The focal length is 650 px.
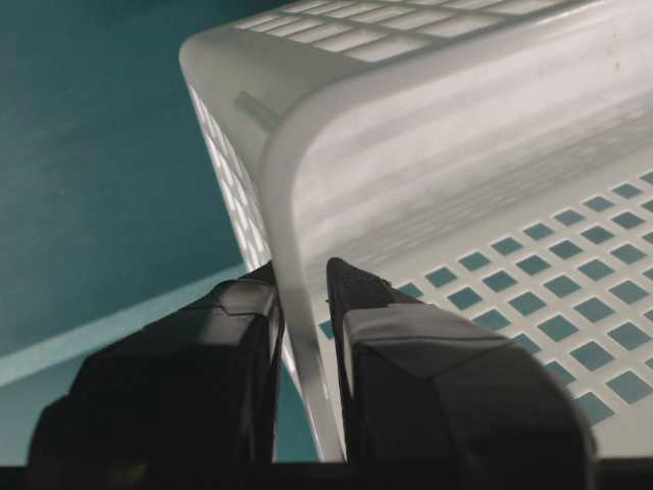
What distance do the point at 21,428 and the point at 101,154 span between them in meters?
0.134

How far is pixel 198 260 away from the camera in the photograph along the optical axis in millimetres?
284

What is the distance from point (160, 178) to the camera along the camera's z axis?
10.37 inches

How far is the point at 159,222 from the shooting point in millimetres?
271

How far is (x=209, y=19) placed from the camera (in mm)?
245

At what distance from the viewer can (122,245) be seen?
0.885 ft

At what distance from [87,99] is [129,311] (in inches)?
3.66

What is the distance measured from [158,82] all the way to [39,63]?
0.139 feet

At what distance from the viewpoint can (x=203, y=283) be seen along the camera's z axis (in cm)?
28.9

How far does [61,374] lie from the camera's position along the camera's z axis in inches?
11.23

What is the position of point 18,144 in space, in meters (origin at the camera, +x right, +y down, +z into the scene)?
(-0.110, -0.036, 0.241)

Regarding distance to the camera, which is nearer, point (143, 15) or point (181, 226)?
point (143, 15)

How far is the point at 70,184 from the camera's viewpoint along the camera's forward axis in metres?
0.253

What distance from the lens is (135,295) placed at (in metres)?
0.281

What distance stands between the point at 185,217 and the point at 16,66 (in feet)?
0.280

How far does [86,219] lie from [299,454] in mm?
173

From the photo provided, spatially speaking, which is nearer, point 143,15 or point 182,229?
point 143,15

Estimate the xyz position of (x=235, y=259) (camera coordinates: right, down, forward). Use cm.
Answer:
(-3.5, 0.8, 28.8)

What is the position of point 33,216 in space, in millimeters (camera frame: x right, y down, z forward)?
(-110, -9, 254)
